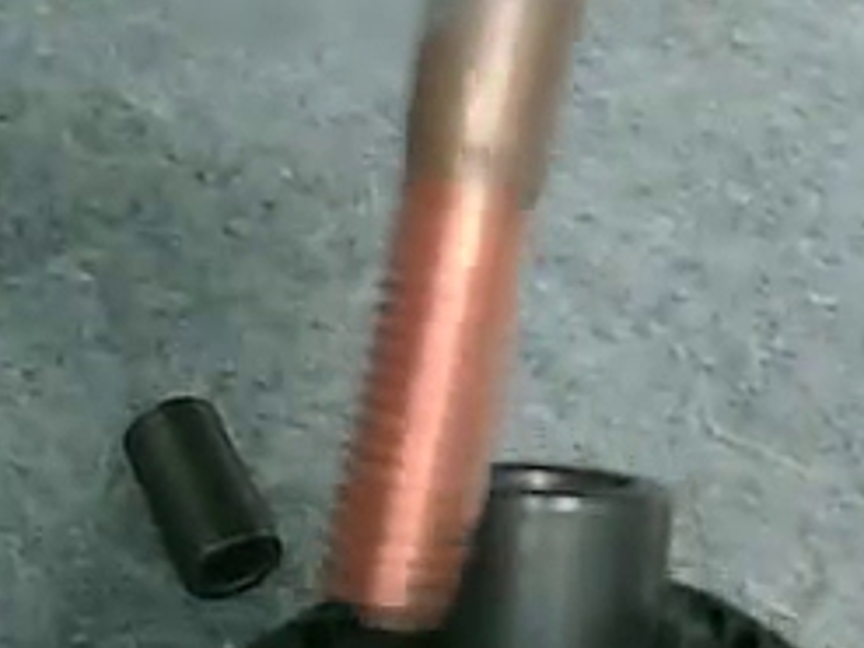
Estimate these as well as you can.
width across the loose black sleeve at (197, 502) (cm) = 1.9
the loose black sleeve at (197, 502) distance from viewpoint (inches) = 10.9
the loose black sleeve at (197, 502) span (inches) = 1.5
